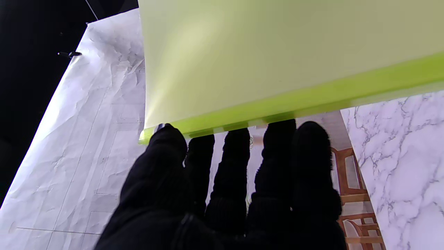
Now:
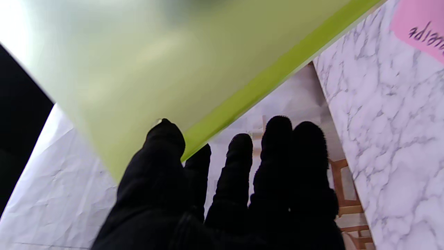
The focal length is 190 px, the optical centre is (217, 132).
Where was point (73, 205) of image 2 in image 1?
[75, 190]
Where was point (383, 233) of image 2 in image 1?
[389, 218]
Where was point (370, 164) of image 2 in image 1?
[378, 150]
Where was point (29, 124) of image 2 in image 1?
[28, 114]
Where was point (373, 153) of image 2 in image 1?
[381, 139]
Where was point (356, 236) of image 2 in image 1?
[358, 223]
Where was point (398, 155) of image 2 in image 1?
[408, 138]
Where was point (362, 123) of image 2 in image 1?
[370, 110]
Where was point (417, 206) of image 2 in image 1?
[427, 188]
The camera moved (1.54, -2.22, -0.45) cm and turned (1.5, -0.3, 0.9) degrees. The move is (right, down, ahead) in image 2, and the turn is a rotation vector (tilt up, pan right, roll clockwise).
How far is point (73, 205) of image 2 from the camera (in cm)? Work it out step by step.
Match in image 1: (75, 190)
Lens distortion: small
Corrected for the turn = (75, 190) rotated by (-1.5, 0.3, -0.9) degrees = (76, 197)
Disparity in y = 197 - 205 = -8 px, too small to triangulate
Depth by eye ≈ 59.0 cm
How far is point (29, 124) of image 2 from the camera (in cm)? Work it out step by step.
Match in image 1: (28, 114)
Lens distortion: small
Corrected for the turn = (28, 114) rotated by (-1.5, 0.3, -0.9) degrees = (30, 122)
Disparity in y = 122 - 124 = -2 px, too small to triangulate
Depth by eye ≈ 205.2 cm
